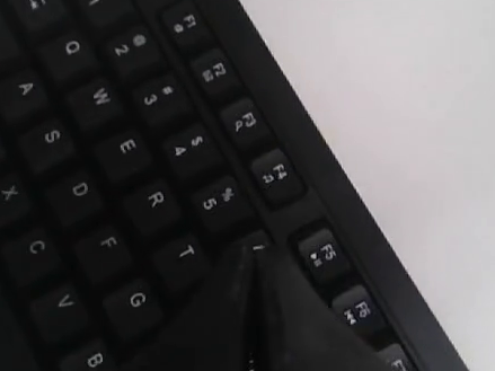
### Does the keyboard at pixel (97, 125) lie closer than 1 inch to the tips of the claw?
No

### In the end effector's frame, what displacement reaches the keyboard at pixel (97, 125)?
Left: 1.9 inches; up: 0.9 inches; forward: 2.6 inches

